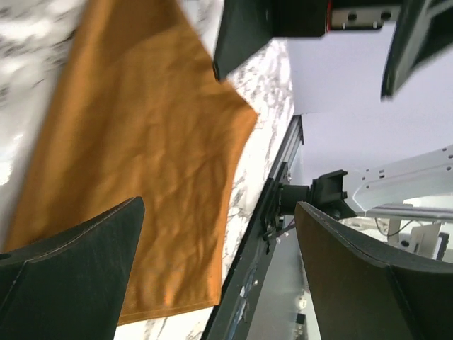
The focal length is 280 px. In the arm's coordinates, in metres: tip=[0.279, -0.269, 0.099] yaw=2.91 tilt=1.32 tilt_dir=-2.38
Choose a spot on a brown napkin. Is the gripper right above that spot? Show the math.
Brown napkin: pixel (142, 123)
Where the gripper would land: (115, 206)
Error right in the image ≈ 0.022 m
Error up in the image ≈ 0.060 m
Image right, in the arm's axes = (cos(yaw), sin(yaw)) = (cos(2.91), sin(2.91)) = (-0.973, 0.230)
Image up, in the arm's axes = (-sin(yaw), cos(yaw)) = (-0.230, -0.973)
Move = error right × image right + error up × image up = 0.022 × (-0.973, 0.230) + 0.060 × (-0.230, -0.973) = (-0.035, -0.053) m
Target = tip + move = (0.279, -0.269) + (-0.035, -0.053) = (0.244, -0.322) m
Length of the move = √((-0.035)² + (-0.053)²) = 0.064 m
Lined up (within 0.02 m)? 0.064 ≥ 0.02, so no
